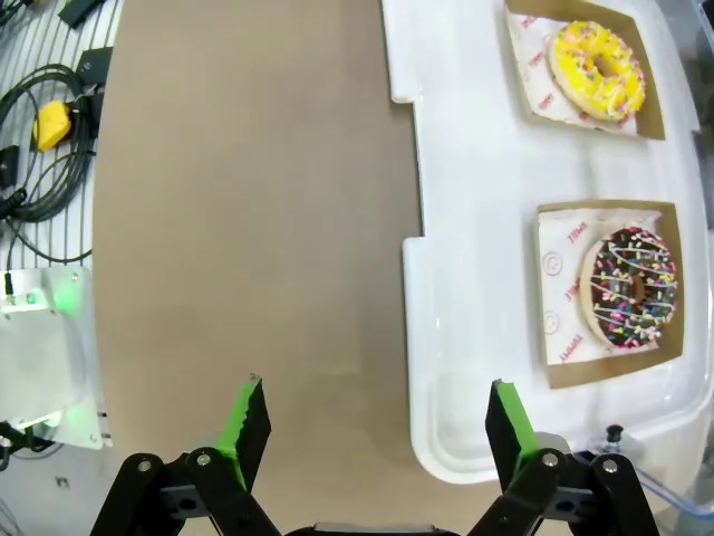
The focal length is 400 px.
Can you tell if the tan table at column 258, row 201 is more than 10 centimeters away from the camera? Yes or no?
yes

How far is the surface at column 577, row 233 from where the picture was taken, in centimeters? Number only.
28.8

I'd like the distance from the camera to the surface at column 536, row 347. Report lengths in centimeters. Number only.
28.7

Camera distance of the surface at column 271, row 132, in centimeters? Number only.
29.2

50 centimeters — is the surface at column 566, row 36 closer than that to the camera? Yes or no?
yes

